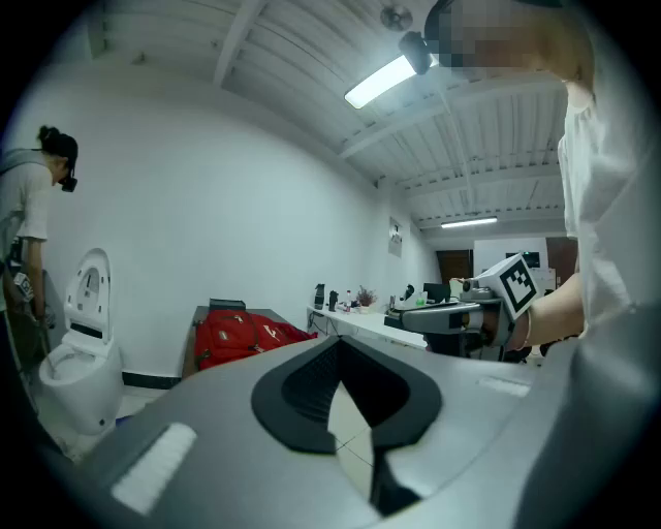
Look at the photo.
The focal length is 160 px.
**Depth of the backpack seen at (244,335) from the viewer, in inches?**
17.9in from the camera.

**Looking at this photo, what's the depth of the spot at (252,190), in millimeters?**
Around 1186mm.

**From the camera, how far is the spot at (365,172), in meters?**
Depth: 2.285m.

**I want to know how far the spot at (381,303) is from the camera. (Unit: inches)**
Around 83.6in.

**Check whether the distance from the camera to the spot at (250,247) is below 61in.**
yes

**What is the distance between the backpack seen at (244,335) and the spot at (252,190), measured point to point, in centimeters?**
I get 120.0cm.

